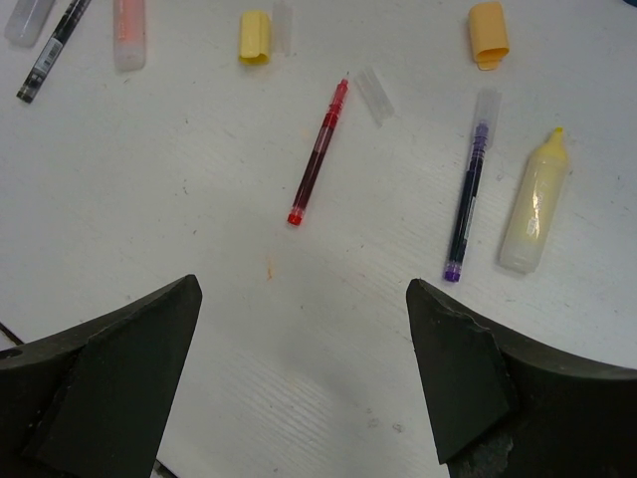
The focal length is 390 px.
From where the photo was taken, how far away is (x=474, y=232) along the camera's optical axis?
263 mm

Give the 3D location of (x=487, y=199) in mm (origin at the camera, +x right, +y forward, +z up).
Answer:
(116, 267, 31)

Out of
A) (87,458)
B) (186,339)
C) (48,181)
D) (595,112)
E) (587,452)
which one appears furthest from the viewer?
(48,181)

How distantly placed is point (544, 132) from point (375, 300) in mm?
168

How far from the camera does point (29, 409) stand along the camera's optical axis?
0.063 meters

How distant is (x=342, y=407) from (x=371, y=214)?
12.9 cm

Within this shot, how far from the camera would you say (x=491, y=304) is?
25.2cm

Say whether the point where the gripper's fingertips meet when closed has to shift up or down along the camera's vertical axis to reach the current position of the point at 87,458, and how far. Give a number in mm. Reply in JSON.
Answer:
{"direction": "down", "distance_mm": 28}

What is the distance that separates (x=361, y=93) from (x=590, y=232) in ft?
0.608

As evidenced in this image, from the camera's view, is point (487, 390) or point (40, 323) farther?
point (40, 323)

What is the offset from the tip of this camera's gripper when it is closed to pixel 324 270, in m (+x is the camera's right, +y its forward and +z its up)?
(0.011, 0.118, -0.001)

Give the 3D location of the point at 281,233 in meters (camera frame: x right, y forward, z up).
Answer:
(-0.027, 0.276, 0.008)

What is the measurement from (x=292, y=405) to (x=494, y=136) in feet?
0.757

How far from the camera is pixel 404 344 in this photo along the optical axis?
0.253m

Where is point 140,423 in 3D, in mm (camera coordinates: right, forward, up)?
(-48, 103, -48)

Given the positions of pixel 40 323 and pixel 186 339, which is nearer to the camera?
pixel 186 339

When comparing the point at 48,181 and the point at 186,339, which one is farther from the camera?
the point at 48,181

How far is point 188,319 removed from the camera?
0.140m

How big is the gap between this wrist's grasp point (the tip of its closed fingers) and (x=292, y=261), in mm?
122

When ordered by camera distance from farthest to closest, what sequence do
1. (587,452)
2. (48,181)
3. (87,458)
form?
1. (48,181)
2. (87,458)
3. (587,452)

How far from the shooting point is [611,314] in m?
0.244

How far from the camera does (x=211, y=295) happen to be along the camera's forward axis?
0.892ft

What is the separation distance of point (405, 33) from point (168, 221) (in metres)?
0.230

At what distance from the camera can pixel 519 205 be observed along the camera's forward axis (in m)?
0.256

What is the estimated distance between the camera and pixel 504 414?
75 millimetres

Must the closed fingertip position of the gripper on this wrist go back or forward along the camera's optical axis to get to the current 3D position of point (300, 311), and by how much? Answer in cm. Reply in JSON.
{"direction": "forward", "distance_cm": 11.4}

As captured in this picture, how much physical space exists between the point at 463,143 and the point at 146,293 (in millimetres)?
249
